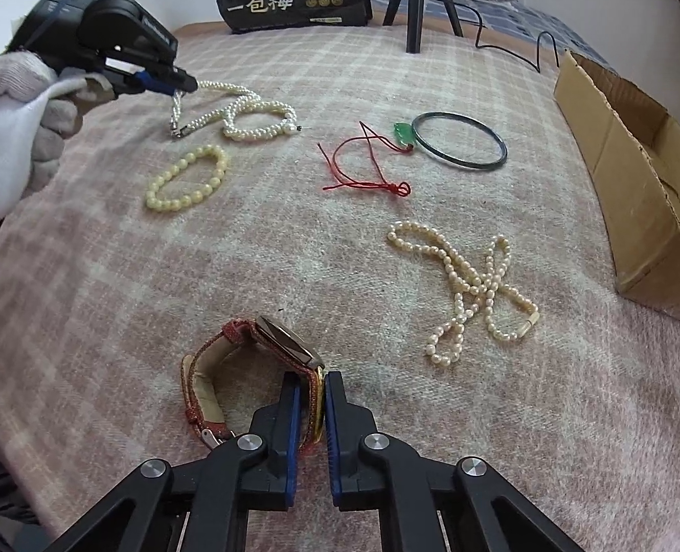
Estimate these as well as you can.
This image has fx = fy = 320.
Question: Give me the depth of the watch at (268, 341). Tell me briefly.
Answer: Approximately 11.8 cm.

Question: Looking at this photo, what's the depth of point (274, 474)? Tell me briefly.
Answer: Around 6.6 cm.

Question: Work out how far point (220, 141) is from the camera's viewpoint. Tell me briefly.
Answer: Somewhere near 21.3 cm.

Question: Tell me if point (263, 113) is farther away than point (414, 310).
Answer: yes

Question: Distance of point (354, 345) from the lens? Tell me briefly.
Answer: 13.1 cm.

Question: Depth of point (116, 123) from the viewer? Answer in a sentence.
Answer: The camera is 26.2 cm from point (116, 123).

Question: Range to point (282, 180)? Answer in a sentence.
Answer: Its depth is about 18.3 cm.

